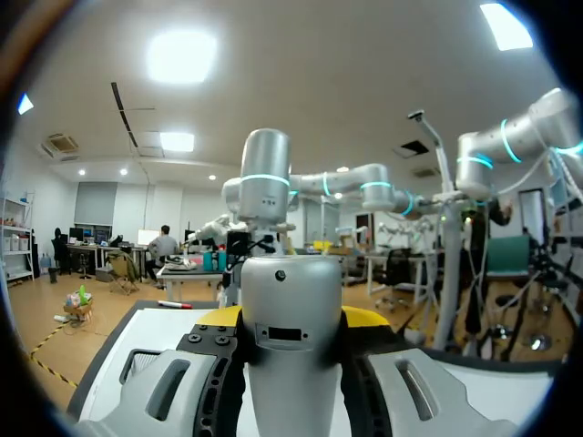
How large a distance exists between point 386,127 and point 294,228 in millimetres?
1972

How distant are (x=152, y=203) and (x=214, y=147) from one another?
262.1 cm

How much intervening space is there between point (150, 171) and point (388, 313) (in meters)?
5.322

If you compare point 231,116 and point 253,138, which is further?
point 231,116

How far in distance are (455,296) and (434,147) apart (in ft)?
9.782

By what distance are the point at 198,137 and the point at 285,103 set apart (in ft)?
5.208

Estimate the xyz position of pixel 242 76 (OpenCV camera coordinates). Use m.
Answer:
(-0.560, -1.554, 1.521)

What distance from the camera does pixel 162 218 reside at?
13.086ft

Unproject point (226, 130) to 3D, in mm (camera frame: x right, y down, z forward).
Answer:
(-1070, -1451, 2565)

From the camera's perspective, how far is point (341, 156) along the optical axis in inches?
134.65

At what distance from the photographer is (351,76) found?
4.880ft

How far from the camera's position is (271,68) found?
1441 mm

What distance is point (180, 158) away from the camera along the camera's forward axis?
10.736 feet

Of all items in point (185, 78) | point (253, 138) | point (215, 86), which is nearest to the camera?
point (253, 138)

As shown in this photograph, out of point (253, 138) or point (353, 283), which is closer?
point (253, 138)

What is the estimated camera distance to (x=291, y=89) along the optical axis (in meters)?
1.772

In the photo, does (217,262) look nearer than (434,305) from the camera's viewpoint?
Yes

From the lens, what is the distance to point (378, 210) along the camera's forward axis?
714 millimetres

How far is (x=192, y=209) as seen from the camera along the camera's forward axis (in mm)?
4387

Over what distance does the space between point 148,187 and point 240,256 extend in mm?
5390

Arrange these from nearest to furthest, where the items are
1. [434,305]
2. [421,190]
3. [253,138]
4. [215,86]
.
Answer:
[253,138], [215,86], [434,305], [421,190]

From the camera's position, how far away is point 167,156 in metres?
3.055

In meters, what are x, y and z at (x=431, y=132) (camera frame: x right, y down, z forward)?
(0.683, -0.471, 0.716)
